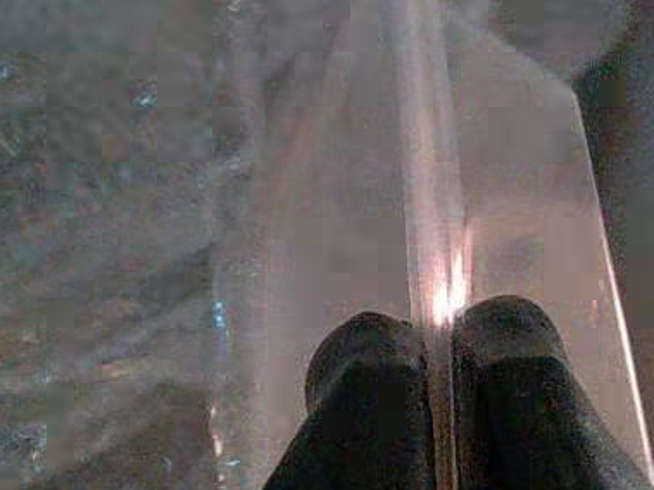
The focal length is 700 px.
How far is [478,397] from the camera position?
0.236ft

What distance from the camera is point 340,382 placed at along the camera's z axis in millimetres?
74

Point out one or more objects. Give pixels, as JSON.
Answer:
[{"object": "clear plastic tray", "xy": [420, 282]}]

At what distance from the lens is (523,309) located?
86mm

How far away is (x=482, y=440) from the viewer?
0.07m

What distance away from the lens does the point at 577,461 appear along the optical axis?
0.06 meters

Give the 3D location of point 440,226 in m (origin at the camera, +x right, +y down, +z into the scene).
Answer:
(0.018, -0.003, 0.110)

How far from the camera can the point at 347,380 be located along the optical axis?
74mm

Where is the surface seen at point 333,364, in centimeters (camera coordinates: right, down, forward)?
(0.1, 1.4, 7.9)

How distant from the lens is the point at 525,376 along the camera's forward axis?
70mm

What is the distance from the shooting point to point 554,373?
0.07 metres
